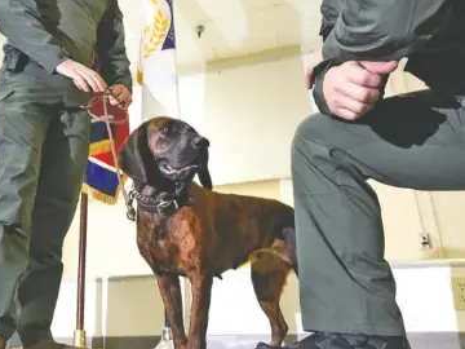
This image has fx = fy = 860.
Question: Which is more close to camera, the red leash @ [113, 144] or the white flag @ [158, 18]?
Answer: the red leash

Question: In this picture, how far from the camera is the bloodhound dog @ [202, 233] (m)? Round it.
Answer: around 2.3 m

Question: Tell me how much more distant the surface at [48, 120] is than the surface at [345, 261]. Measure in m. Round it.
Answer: around 0.6 m

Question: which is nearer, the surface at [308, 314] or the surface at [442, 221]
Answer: the surface at [308, 314]

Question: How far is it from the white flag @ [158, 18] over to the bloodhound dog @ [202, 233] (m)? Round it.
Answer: around 1.2 m

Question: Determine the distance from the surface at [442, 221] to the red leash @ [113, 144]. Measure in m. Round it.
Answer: around 2.2 m

